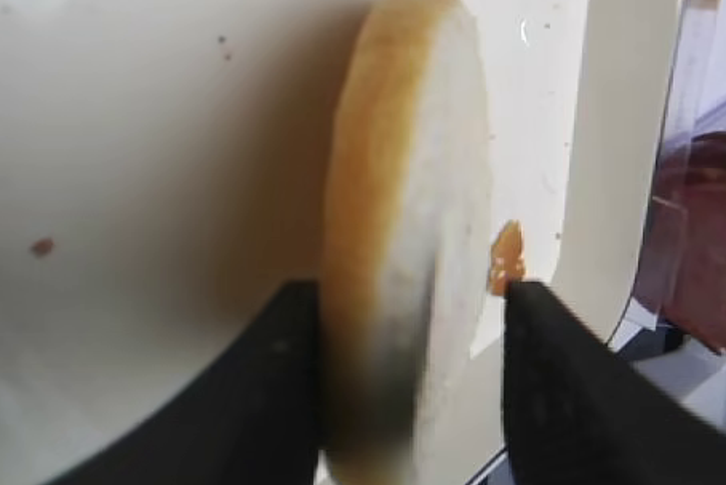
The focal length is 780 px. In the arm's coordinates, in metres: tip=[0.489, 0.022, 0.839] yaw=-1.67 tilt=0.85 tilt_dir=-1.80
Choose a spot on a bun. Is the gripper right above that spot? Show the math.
Bun: at (400, 240)
Going straight down, the gripper lands at: (220, 226)
Error right in the image ≈ -0.005 m, after correcting for the viewing angle (in raw pixels, the point is right of the landing spot)
Error up in the image ≈ 0.021 m
Image right, in the arm's axes = (cos(yaw), sin(yaw)) = (cos(-1.67), sin(-1.67)) = (-0.099, -0.995)
Image up, in the arm's axes = (-sin(yaw), cos(yaw)) = (0.995, -0.099)
Move = error right * image right + error up * image up = -0.005 * (-0.099, -0.995) + 0.021 * (0.995, -0.099) = (0.021, 0.003) m
Target = tip + move = (0.489, 0.022) + (0.021, 0.003) = (0.510, 0.025) m
Distance to move = sqrt(0.021^2 + 0.003^2) = 0.021 m
Lined up (within 0.02 m)? 0.021 >= 0.02, so no
